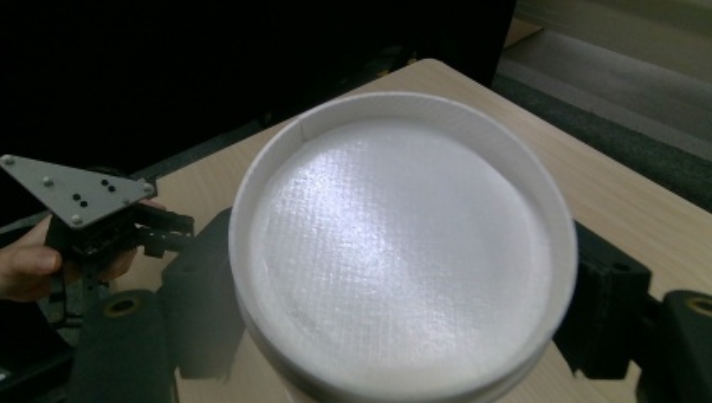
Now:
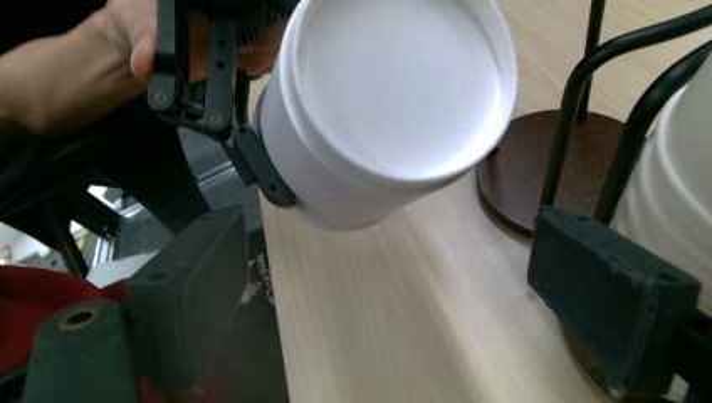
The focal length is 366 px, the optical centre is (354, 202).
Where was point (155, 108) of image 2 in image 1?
moved
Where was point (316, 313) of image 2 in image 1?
out of view
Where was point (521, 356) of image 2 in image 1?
out of view
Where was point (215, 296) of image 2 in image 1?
on the gripper
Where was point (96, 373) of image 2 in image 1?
on the gripper
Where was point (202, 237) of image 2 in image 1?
on the gripper
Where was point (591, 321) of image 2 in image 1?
on the gripper
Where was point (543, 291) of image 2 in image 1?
on the gripper
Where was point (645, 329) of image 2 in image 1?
on the gripper
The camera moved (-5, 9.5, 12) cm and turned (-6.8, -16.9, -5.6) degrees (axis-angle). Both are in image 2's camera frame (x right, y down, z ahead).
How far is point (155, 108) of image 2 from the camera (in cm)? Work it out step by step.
Same point in image 1: it moved, so can't triangulate
Depth ≈ 14.6 cm
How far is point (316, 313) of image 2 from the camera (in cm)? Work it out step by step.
Same point in image 1: out of view, so can't triangulate
Depth ≈ 23.6 cm
